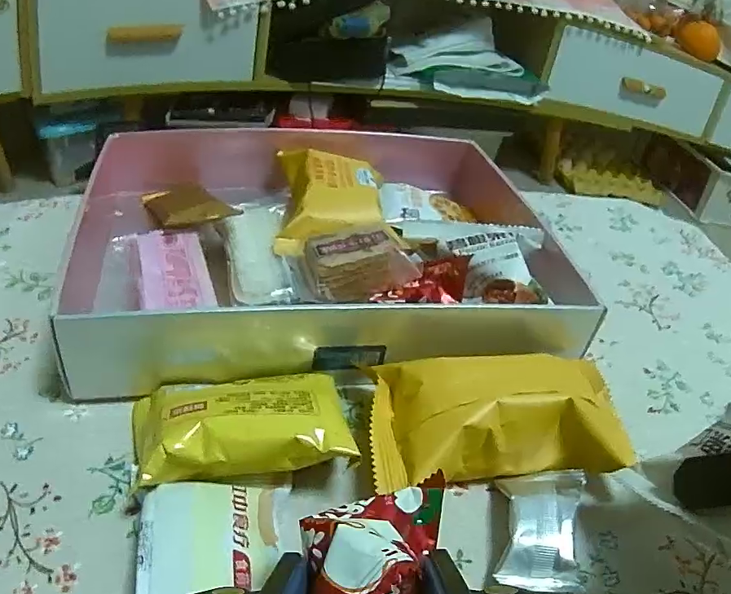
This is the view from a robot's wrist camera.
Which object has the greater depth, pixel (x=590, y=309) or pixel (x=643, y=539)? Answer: pixel (x=590, y=309)
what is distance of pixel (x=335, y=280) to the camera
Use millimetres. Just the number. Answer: 272
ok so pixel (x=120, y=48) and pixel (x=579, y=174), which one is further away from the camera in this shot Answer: pixel (x=579, y=174)
